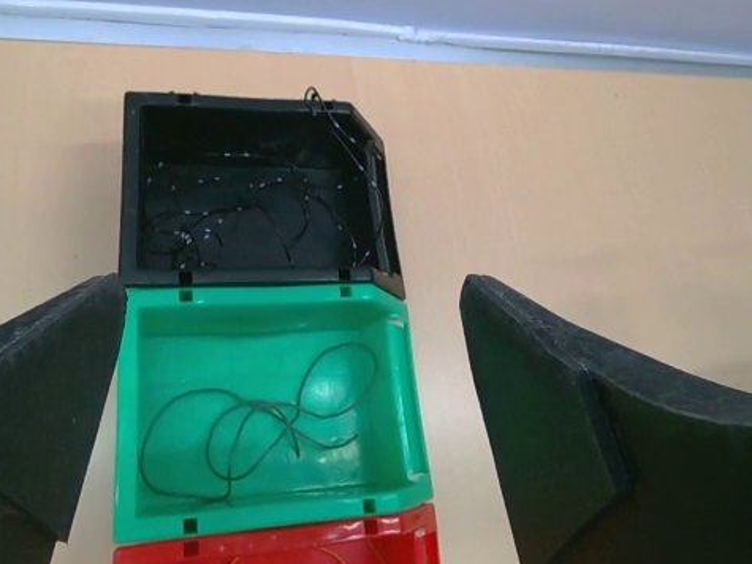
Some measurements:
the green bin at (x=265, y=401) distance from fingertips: 26.0 cm.
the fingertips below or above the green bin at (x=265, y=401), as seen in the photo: Above.
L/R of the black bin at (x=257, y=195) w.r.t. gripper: Left.
